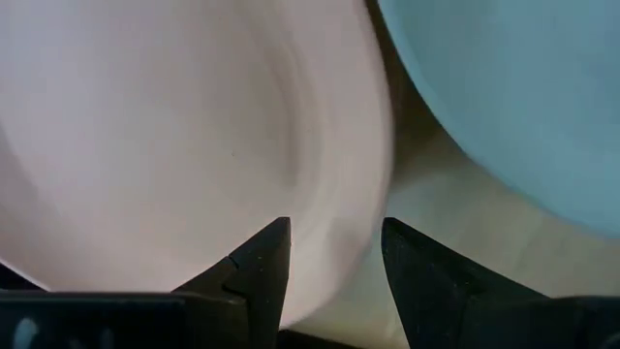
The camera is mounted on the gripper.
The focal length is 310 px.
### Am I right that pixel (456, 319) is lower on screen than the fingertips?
Yes.

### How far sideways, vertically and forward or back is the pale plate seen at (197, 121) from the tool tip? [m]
0.057 metres to the left, 0.033 metres up and 0.030 metres forward to reach the pale plate seen at (197, 121).

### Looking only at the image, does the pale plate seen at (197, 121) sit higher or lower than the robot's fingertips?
The pale plate seen at (197, 121) is higher in the image.

